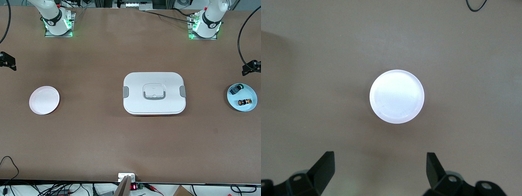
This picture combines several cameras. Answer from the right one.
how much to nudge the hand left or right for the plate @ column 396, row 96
It comes to 3.0 cm to the right.
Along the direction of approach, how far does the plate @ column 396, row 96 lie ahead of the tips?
Around 39.0 cm forward.
